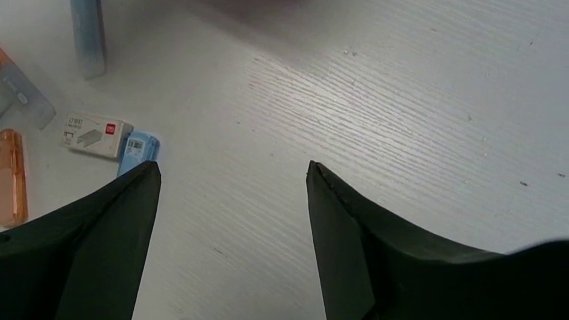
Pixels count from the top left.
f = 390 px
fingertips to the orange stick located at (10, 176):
0.275 m
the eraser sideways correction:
left: 0.117 m
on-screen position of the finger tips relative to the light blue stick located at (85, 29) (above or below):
below
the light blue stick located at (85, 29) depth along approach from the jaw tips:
0.200 m
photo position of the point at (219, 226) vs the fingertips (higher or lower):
lower
